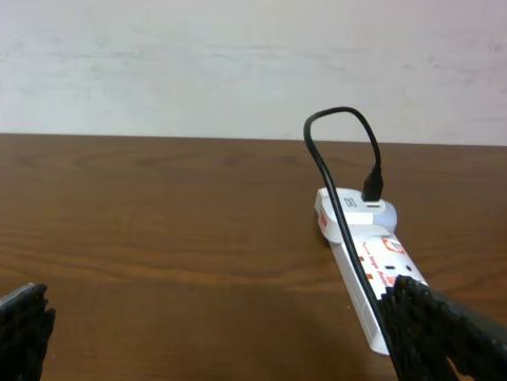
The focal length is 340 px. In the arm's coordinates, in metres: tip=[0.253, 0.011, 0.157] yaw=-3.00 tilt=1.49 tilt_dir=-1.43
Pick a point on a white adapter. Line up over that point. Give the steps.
White adapter: pixel (388, 264)
Where the gripper would land: below the picture
Gap right in the picture ~ 0.160 m
Gap up in the picture ~ 0.170 m
Picture right, in the arm's axes = (cos(yaw), sin(yaw)) = (cos(-3.00), sin(-3.00)) = (-0.990, -0.141)
Picture up, in the arm's axes = (-sin(yaw), cos(yaw)) = (0.141, -0.990)
Move = gap right * picture right + gap up * picture up = 0.160 * (-0.990, -0.141) + 0.170 * (0.141, -0.990) = (-0.134, -0.191) m
Goal = tip + move = (0.253, 0.011) + (-0.134, -0.191) = (0.119, -0.180) m
Length of the move = sqrt((-0.134)**2 + (-0.191)**2) = 0.233 m
Lined up before moving (within 0.02 m)? 0.233 >= 0.02, so no
